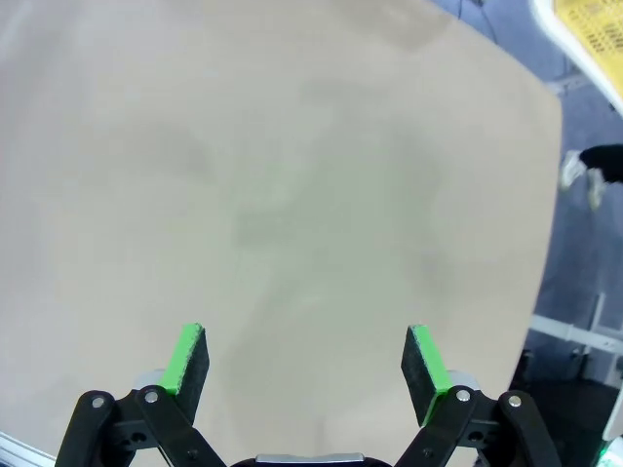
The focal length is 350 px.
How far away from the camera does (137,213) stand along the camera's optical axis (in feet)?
0.861

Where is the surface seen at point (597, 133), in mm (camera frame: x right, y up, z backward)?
(1877, 673, -1698)

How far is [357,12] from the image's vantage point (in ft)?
1.018

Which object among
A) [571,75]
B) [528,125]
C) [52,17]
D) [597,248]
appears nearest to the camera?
[52,17]

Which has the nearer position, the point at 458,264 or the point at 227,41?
the point at 227,41

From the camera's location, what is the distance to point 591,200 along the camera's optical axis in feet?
5.383

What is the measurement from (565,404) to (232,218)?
1653 mm

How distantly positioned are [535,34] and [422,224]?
209.7 cm

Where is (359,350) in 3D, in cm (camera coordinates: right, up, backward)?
(4.5, -11.1, -31.9)

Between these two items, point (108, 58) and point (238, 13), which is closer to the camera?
point (108, 58)

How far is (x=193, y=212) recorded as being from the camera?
0.275m

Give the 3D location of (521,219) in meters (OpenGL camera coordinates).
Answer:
(0.256, 0.018, -0.377)

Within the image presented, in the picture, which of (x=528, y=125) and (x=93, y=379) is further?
(x=528, y=125)

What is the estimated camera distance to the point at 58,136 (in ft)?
0.786

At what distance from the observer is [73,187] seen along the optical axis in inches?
9.68

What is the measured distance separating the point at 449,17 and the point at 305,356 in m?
0.411

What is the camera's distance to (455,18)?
0.346 meters

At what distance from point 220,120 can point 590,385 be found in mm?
2110

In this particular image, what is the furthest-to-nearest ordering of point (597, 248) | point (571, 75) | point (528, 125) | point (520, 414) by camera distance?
point (597, 248) → point (571, 75) → point (528, 125) → point (520, 414)

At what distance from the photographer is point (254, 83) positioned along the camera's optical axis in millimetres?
286

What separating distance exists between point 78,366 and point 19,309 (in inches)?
3.01

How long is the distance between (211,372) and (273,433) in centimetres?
8.8

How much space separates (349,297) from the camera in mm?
314
